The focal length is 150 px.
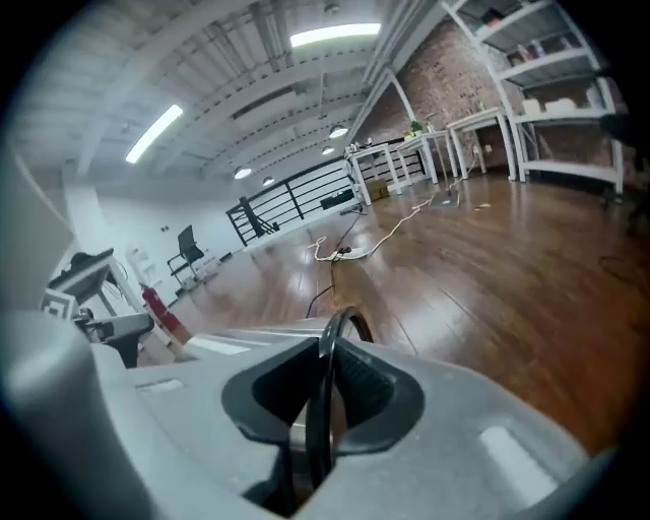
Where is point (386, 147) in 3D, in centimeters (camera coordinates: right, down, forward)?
(82.4, -155.1, 174.4)

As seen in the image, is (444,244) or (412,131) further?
(412,131)

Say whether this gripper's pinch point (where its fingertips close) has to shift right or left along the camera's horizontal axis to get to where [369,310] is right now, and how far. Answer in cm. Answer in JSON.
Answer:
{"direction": "right", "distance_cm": 13.8}

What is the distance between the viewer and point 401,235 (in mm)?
808

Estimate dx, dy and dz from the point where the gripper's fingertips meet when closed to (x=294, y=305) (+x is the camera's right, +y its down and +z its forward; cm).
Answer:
(-13.0, 13.5, 52.1)

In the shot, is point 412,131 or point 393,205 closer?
point 393,205

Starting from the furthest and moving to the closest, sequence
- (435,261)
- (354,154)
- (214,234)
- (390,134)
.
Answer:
(214,234) > (390,134) > (354,154) > (435,261)

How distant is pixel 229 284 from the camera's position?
4.404ft

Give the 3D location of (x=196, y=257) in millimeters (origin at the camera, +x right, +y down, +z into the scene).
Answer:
(-2058, -52, 2006)

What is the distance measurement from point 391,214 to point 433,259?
843 millimetres

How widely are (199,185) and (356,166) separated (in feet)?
15.313

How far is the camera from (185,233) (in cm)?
201.6

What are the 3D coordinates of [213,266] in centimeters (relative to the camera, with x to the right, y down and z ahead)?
(-276.3, 14.4, 327.3)

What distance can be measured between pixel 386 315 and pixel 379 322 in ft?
0.101

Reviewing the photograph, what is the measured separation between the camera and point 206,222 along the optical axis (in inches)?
143.36

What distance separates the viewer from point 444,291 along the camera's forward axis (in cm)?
37.3

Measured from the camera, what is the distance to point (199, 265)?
114.40 inches

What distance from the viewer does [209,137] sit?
99.67 inches

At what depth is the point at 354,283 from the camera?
0.592 meters

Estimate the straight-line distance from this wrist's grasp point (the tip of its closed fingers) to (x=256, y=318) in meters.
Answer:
0.653

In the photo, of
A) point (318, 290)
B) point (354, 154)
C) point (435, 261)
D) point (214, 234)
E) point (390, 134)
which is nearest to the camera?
point (435, 261)

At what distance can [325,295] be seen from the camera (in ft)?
1.988

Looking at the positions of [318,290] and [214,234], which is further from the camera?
[214,234]

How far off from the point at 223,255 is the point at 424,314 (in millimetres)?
4954

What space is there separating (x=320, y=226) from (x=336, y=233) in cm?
69.5

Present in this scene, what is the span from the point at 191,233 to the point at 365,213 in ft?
8.669

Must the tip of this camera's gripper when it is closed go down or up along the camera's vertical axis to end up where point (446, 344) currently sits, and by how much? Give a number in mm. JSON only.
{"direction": "down", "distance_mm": 128}
